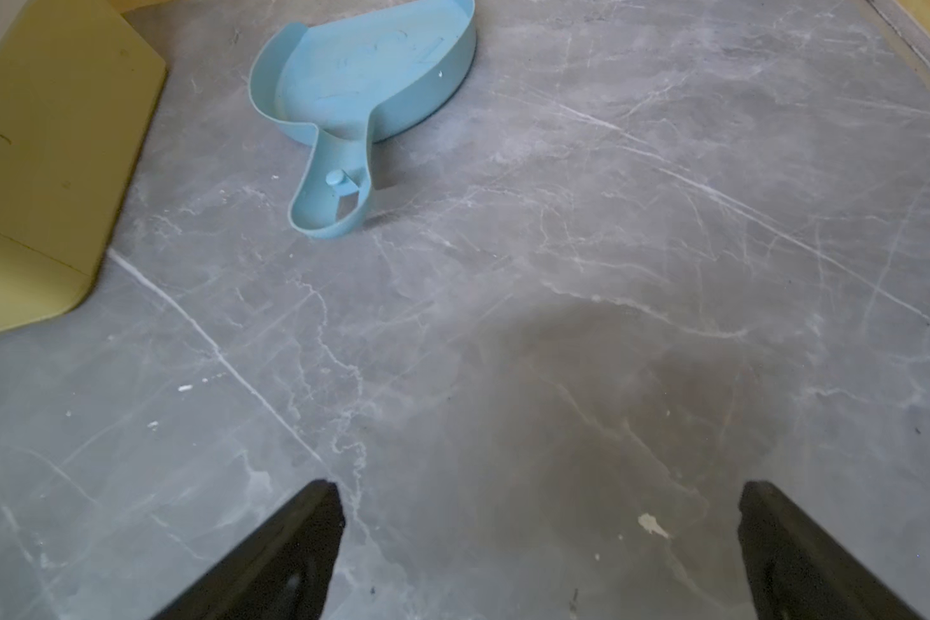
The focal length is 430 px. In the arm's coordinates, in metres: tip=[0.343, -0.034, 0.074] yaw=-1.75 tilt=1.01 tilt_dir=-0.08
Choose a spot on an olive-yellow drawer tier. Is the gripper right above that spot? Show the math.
Olive-yellow drawer tier: pixel (24, 170)
Spot straight below the gripper: (559, 517)
Gap right in the image ≈ -0.257 m
Gap up in the image ≈ 0.136 m
Image right, in the arm's axes = (cos(yaw), sin(yaw)) = (cos(-1.75), sin(-1.75)) = (-0.178, -0.984)
Image up, in the arm's axes = (-sin(yaw), cos(yaw)) = (0.984, -0.178)
Move = gap right * image right + gap up * image up = -0.257 * (-0.178, -0.984) + 0.136 * (0.984, -0.178) = (0.180, 0.229) m
New position = tip + move = (0.343, -0.034) + (0.180, 0.229) = (0.523, 0.195) m
Distance to move = sqrt(0.180^2 + 0.229^2) = 0.291 m
Lined up (within 0.02 m)? 0.291 >= 0.02, so no
